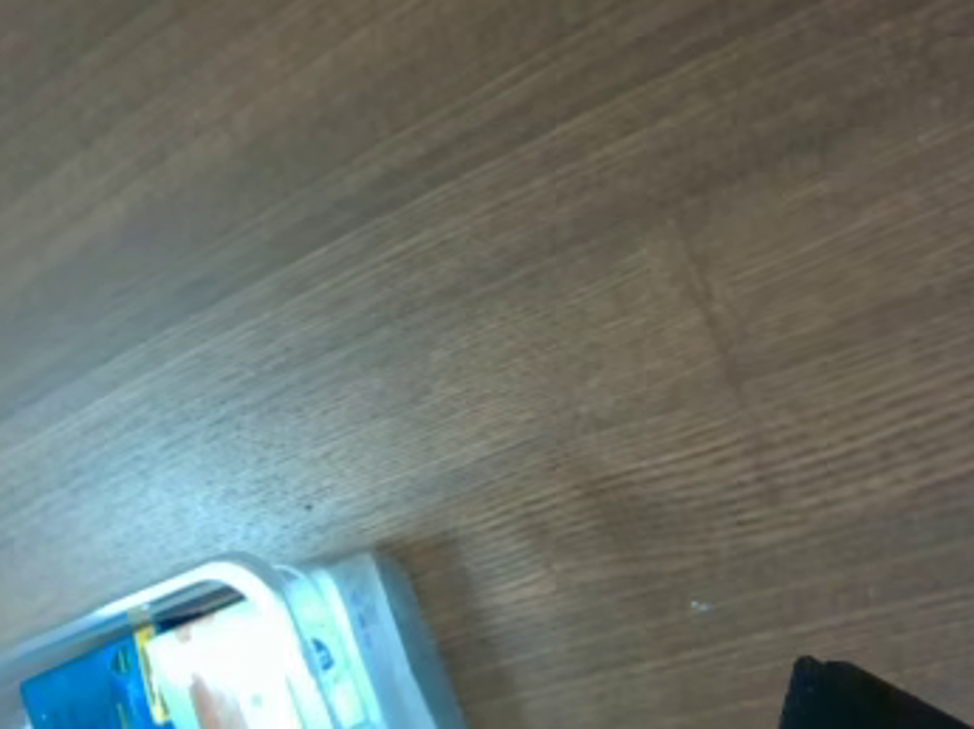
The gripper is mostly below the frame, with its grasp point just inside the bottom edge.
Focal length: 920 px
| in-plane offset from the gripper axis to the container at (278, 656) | Left: 3.0 centimeters, then down: 13.7 centimeters. |
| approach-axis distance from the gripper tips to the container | 15.6 centimeters. |
